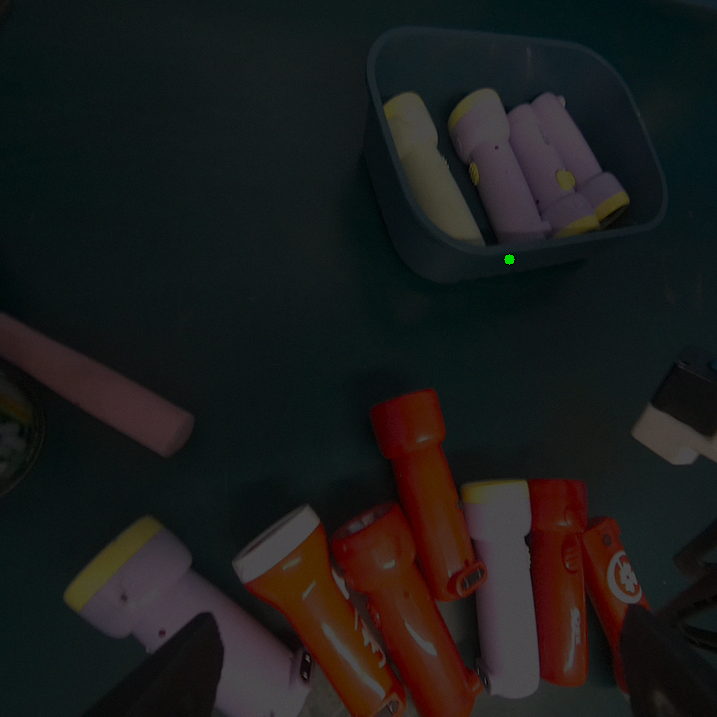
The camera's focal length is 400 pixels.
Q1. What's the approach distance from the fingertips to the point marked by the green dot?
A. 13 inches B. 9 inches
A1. B.

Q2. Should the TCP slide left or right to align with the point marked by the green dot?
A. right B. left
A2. A.

